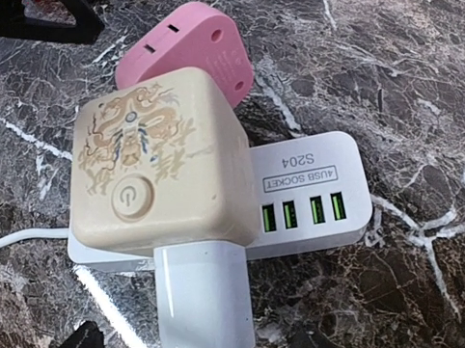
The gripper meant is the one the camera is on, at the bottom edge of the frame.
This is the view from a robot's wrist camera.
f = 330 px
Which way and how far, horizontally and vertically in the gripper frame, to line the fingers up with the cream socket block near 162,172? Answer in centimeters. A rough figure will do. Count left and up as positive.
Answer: 1, 5
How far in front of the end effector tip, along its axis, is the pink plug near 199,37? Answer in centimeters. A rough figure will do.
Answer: 7
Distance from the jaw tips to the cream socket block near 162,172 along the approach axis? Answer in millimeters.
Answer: 26
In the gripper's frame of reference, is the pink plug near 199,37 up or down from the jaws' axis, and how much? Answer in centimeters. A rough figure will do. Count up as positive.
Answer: 8
